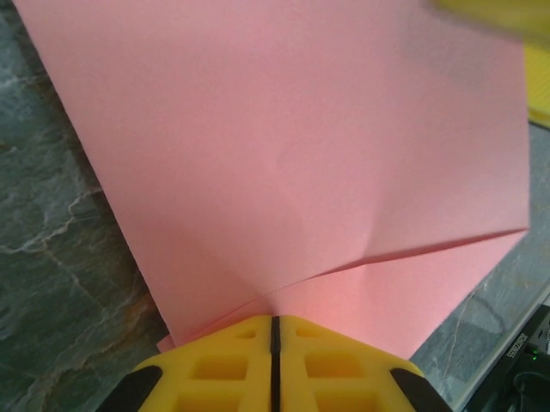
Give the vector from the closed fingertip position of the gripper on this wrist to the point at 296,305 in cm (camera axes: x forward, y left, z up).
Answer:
(2.3, -0.8, 0.0)

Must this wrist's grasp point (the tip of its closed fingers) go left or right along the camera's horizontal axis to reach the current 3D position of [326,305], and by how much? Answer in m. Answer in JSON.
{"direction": "right", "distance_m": 0.020}

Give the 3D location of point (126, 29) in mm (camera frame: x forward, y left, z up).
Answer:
(73, 32, 39)

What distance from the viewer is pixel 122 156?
78mm

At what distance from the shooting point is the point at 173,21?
7.8cm

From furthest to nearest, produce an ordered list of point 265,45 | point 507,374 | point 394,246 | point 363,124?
point 507,374 > point 394,246 > point 363,124 > point 265,45

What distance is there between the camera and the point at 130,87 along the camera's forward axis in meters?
0.076

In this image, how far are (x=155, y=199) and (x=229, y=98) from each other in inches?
1.29

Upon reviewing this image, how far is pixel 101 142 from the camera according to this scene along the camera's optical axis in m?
0.075

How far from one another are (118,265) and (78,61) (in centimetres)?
4.7

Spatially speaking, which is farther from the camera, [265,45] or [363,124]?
[363,124]

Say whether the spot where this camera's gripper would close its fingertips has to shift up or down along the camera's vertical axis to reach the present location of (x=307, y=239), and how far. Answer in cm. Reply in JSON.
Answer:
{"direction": "up", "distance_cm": 2.4}

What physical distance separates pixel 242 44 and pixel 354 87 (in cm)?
4.3

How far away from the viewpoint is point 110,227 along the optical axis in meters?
0.081

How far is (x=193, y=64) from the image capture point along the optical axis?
0.083 metres

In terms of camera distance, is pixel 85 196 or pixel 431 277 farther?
pixel 431 277

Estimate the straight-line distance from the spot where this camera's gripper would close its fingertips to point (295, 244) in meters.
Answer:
0.030

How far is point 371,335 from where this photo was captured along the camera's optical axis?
0.147 meters

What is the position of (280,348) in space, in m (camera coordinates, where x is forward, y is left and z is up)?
(0.071, -0.002, -0.030)

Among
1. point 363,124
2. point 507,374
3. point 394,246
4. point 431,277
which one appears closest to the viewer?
point 363,124

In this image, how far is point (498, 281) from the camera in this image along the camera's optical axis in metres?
0.274

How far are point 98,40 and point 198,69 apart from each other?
0.075 ft

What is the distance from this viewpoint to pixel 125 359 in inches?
3.46

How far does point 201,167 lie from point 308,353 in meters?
0.052

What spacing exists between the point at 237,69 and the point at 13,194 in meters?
0.059

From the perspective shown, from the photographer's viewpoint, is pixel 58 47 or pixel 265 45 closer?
pixel 58 47

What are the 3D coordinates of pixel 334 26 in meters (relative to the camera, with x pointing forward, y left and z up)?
(0.103, -0.020, 0.056)
